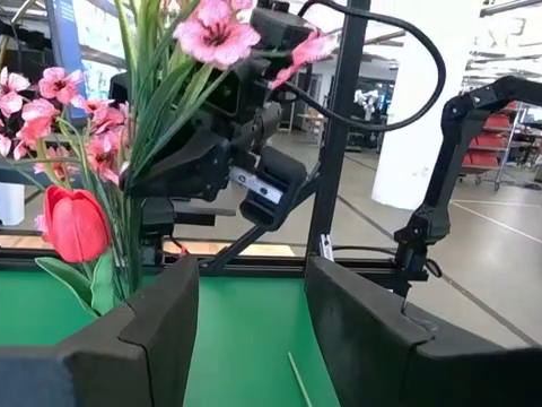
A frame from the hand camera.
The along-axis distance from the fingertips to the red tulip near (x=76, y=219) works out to 0.091 metres.
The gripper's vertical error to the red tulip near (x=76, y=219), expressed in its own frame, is 0.020 metres down.
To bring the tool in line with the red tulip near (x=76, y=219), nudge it left.
